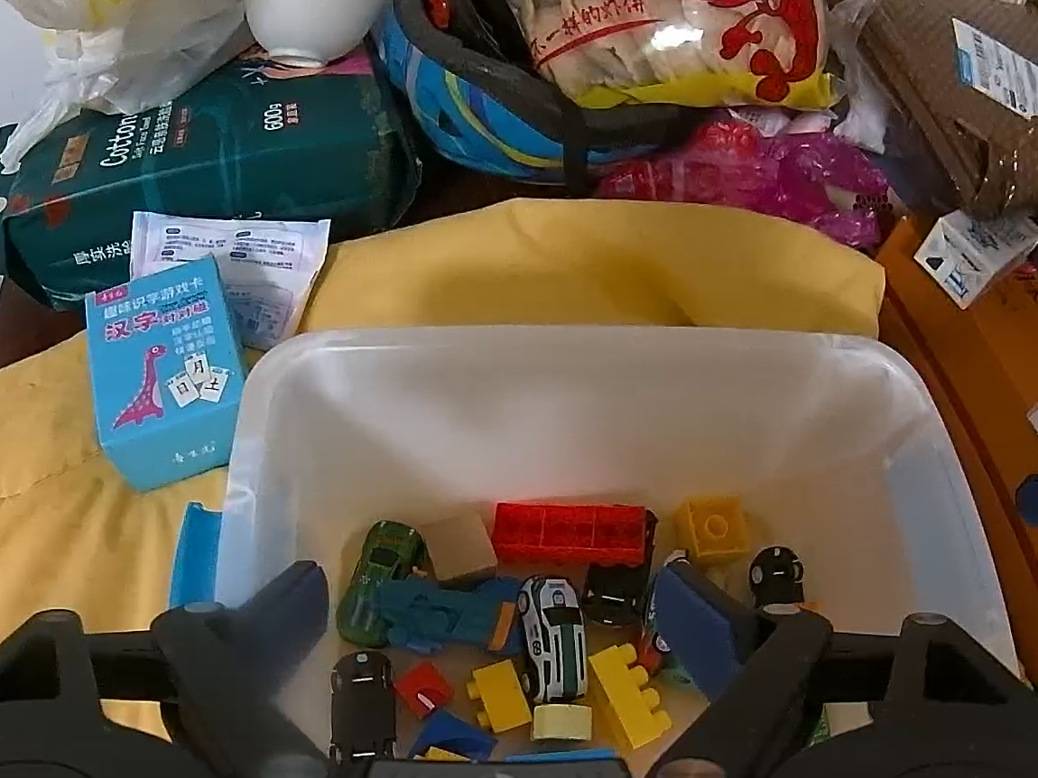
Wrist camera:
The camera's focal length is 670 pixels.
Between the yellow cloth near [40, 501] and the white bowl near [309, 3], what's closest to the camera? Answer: It's the yellow cloth.
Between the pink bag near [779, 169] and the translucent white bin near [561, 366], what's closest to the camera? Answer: It's the translucent white bin.
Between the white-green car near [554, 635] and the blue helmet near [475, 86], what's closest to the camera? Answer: It's the white-green car.
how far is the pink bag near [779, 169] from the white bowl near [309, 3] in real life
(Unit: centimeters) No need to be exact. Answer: Roughly 33 centimeters in a straight line.
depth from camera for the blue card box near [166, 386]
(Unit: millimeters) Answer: Depth: 297 millimeters.
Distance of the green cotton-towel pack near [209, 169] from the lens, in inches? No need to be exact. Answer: The green cotton-towel pack near [209, 169] sits about 14 inches away.
